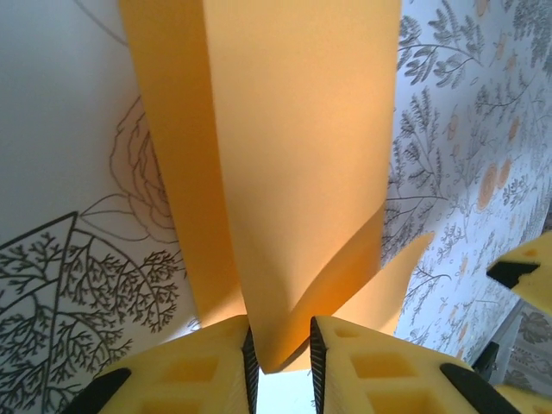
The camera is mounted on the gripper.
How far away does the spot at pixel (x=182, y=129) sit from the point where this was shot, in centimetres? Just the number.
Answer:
8
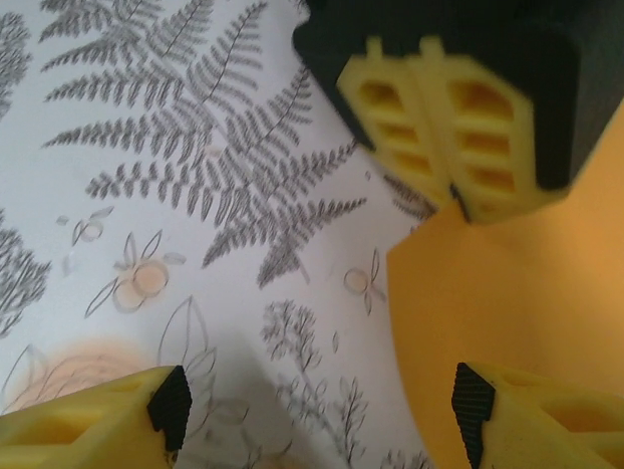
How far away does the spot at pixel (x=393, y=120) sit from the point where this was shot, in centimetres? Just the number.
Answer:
8
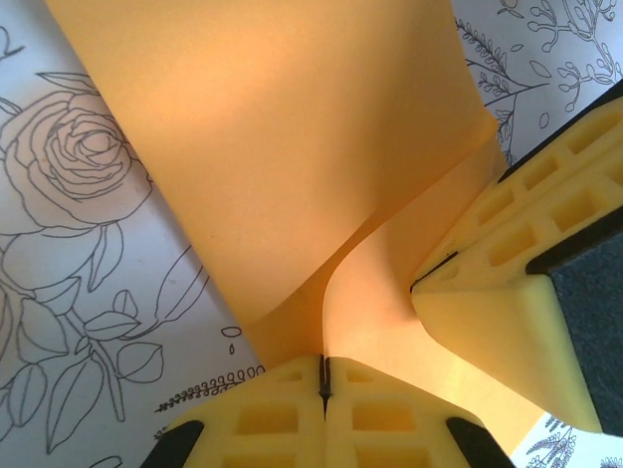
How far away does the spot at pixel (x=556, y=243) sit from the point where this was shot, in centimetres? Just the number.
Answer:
6
